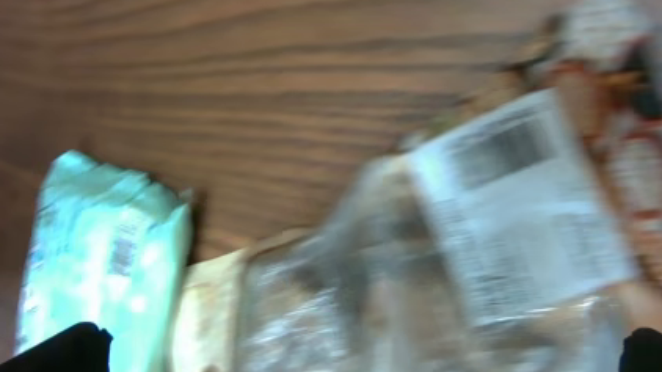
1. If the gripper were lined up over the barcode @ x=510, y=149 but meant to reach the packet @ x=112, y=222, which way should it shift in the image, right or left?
Left
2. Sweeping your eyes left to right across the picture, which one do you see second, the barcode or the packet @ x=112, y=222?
The barcode
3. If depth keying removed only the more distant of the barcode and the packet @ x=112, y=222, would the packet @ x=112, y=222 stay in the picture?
No
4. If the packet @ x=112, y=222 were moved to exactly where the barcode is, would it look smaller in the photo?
No
